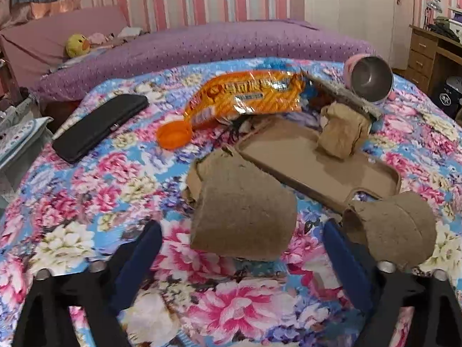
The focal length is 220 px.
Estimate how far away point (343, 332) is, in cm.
8.2
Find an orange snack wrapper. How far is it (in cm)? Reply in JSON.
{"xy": [248, 98], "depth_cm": 22.4}
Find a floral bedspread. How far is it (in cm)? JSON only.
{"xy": [234, 310], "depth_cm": 9.3}
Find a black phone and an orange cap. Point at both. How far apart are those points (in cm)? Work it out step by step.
Black phone: pixel (100, 126), depth: about 24.3 cm
Orange cap: pixel (174, 135), depth: about 22.4 cm
Gap in the image plane: about 11.7 cm
Depth gap = 24.3 - 22.4 = 1.9 cm
Straight-line distance = sqrt(gap in the image plane^2 + depth gap^2) = sqrt(11.7^2 + 1.9^2) = 11.9 cm
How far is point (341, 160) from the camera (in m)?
0.189
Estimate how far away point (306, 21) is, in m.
1.868
